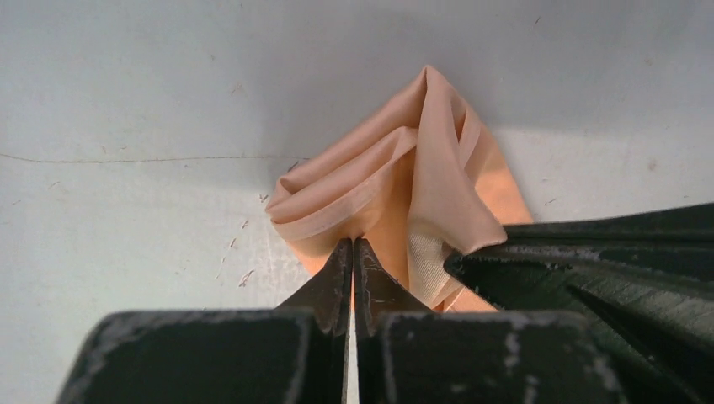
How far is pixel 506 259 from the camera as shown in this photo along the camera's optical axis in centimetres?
9.9

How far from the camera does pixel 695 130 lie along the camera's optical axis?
0.580 ft

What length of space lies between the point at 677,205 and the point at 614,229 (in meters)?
0.15

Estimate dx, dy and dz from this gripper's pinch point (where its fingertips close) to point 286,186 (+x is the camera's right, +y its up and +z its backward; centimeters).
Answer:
(-2.8, 2.5, -0.1)

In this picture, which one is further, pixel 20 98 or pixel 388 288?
pixel 20 98

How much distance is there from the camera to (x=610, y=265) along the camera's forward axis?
8.5 cm

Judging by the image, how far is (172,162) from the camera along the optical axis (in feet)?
0.48

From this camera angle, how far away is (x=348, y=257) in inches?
4.66

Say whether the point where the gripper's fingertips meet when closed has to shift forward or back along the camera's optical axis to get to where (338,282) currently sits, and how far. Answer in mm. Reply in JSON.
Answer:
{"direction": "back", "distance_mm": 54}

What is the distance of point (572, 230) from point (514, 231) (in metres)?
0.01

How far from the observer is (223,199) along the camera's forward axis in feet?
0.51

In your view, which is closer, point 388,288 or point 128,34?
point 388,288

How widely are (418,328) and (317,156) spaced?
0.12 meters

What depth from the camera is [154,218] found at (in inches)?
6.11

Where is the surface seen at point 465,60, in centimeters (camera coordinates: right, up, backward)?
(4.3, 5.8, -14.7)

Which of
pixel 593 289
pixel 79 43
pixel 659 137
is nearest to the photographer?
pixel 593 289

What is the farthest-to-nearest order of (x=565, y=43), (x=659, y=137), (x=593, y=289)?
(x=659, y=137) > (x=565, y=43) > (x=593, y=289)

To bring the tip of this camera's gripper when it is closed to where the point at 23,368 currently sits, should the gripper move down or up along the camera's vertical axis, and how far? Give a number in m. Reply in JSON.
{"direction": "down", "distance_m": 0.063}

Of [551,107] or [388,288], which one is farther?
[551,107]

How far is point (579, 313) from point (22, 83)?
19.7 centimetres

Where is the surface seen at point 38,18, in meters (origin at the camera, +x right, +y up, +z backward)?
(-0.108, 0.063, -0.121)

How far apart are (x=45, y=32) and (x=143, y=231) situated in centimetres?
7.9

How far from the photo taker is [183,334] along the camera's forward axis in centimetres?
3.2

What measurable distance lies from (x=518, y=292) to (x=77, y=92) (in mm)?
166

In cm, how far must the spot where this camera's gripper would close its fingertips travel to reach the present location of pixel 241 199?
5.4

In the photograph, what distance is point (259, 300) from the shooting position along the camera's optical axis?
18.0 cm

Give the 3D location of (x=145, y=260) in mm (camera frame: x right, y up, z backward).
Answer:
(-97, -26, -162)
